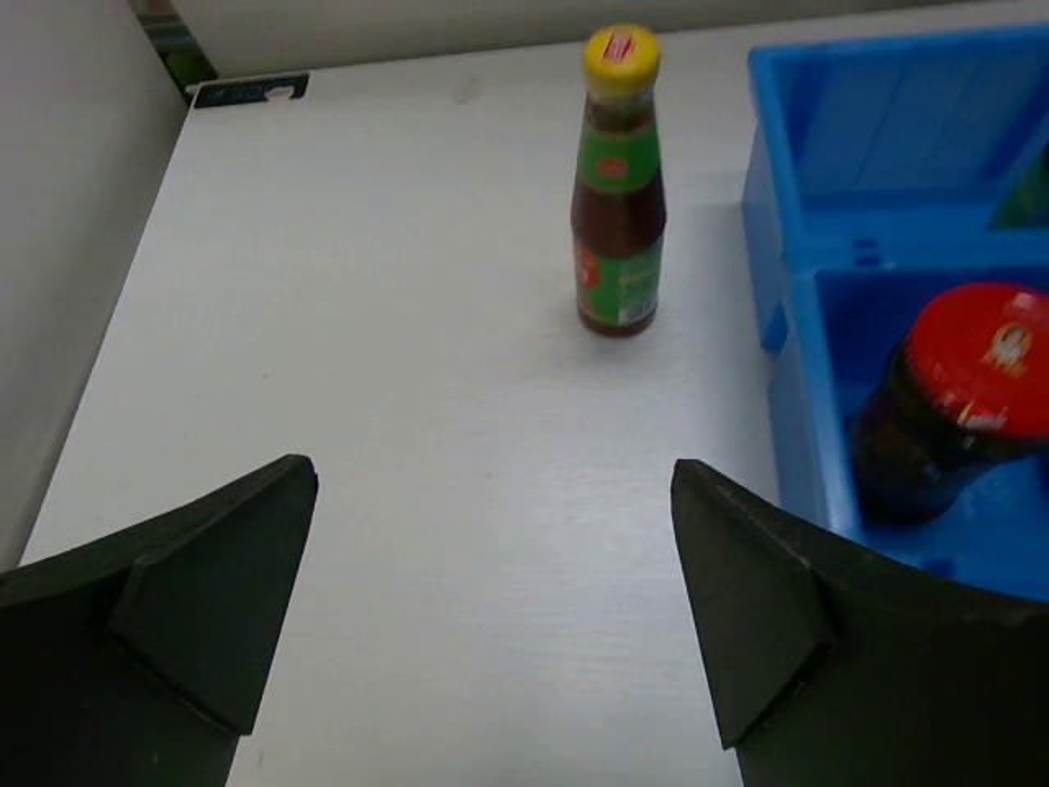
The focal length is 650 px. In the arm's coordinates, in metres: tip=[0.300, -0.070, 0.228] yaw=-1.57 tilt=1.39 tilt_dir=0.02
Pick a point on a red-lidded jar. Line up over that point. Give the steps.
Red-lidded jar: at (959, 405)
Going straight down, the gripper lands at: (547, 634)
Error right in the image ~ 0.160 m
Error up in the image ~ 0.055 m
Image right, in the arm's axes = (cos(yaw), sin(yaw)) = (cos(-1.57), sin(-1.57)) = (0.001, -1.000)
Image up, in the arm's axes = (-sin(yaw), cos(yaw)) = (1.000, 0.001)
Move = error right * image right + error up * image up = 0.160 * (0.001, -1.000) + 0.055 * (1.000, 0.001) = (0.055, -0.160) m
New position = tip + move = (0.300, -0.070) + (0.055, -0.160) = (0.355, -0.230) m
Distance to move = sqrt(0.055**2 + (-0.160)**2) = 0.169 m
Lined up before moving (within 0.02 m)? 0.169 >= 0.02, so no
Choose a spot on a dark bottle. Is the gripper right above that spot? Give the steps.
Dark bottle: at (617, 197)
Going straight down, the gripper lands at: (547, 634)
Error right in the image ~ 0.045 m
Error up in the image ~ 0.183 m
Image right, in the arm's axes = (cos(yaw), sin(yaw)) = (cos(-1.57), sin(-1.57)) = (0.001, -1.000)
Image up, in the arm's axes = (-sin(yaw), cos(yaw)) = (1.000, 0.001)
Move = error right * image right + error up * image up = 0.045 * (0.001, -1.000) + 0.183 * (1.000, 0.001) = (0.183, -0.045) m
New position = tip + move = (0.300, -0.070) + (0.183, -0.045) = (0.483, -0.115) m
Distance to move = sqrt(0.183**2 + (-0.045)**2) = 0.188 m
Lined up (within 0.02 m)? 0.188 >= 0.02, so no
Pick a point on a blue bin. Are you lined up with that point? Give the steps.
Blue bin: at (894, 143)
Going straight down, the gripper lands at: (547, 634)
Error right in the image ~ 0.231 m
Error up in the image ~ 0.286 m
Image right, in the arm's axes = (cos(yaw), sin(yaw)) = (cos(-1.57), sin(-1.57)) = (0.001, -1.000)
Image up, in the arm's axes = (-sin(yaw), cos(yaw)) = (1.000, 0.001)
Move = error right * image right + error up * image up = 0.231 * (0.001, -1.000) + 0.286 * (1.000, 0.001) = (0.286, -0.231) m
New position = tip + move = (0.300, -0.070) + (0.286, -0.231) = (0.586, -0.301) m
Distance to move = sqrt(0.286**2 + (-0.231)**2) = 0.368 m
Lined up (within 0.02 m)? 0.368 >= 0.02, so no
